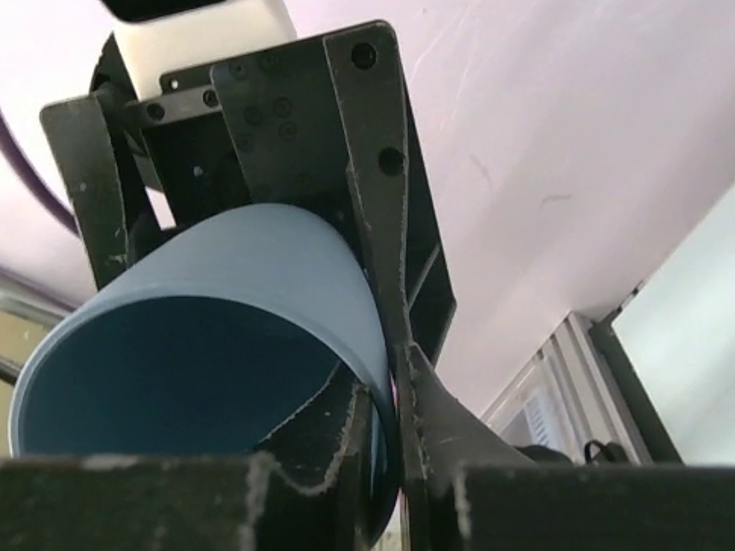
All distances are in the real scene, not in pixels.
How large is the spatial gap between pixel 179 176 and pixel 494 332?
63.9cm

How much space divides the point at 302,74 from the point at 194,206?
56 millimetres

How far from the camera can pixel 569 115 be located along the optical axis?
0.625m

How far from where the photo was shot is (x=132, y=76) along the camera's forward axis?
19.9cm

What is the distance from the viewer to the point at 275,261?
0.130 metres

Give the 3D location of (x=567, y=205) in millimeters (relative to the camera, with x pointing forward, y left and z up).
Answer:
(681, -233, 82)

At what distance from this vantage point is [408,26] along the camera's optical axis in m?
0.589

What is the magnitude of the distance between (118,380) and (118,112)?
9.9 cm

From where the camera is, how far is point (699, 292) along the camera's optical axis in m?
0.566

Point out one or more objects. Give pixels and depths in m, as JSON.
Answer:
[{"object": "cup", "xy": [190, 374], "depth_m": 0.168}]

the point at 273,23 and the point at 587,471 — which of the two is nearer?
the point at 587,471

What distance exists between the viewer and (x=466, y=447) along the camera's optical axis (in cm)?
8.1

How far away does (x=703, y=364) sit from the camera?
1.720ft

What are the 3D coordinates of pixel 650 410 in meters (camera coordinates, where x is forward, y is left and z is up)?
(0.565, -0.278, -0.133)

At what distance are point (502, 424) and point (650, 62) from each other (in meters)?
0.483

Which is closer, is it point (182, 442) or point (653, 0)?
point (182, 442)

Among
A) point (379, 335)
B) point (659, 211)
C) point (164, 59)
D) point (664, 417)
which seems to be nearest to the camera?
point (379, 335)

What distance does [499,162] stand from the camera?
65.9 centimetres
